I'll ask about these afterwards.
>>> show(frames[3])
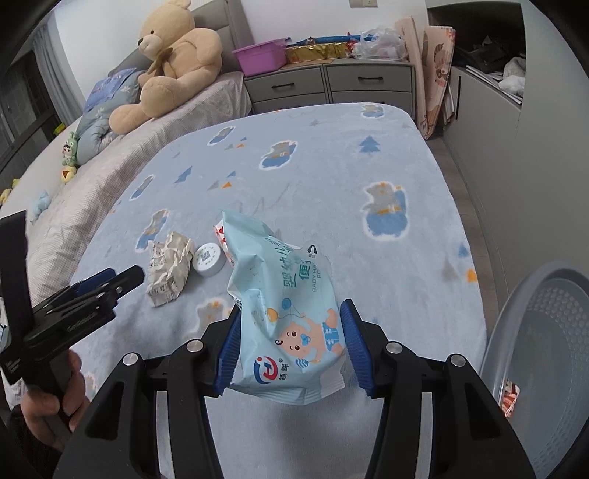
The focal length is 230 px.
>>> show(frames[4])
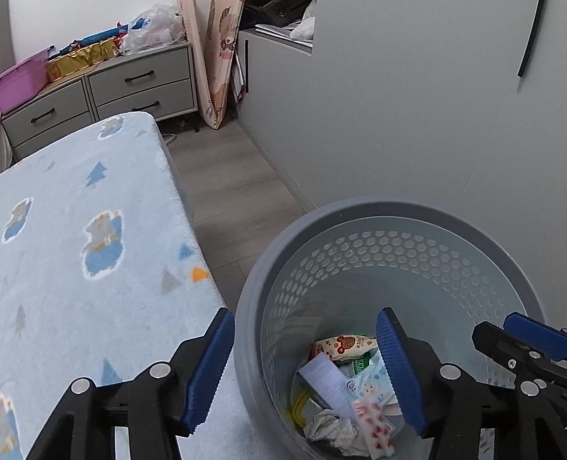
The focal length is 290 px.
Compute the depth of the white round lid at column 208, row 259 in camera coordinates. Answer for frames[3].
23.2 cm
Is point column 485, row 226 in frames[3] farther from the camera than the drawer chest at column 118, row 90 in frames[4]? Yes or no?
no
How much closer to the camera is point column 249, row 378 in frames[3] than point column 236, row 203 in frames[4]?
89.7 cm
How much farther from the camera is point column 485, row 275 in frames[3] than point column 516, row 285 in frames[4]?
36.4 cm
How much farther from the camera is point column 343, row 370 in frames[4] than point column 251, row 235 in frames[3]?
23.5 cm
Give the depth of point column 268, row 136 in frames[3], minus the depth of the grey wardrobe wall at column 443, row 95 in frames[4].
6.5 cm
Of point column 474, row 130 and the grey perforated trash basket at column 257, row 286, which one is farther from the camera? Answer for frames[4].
point column 474, row 130
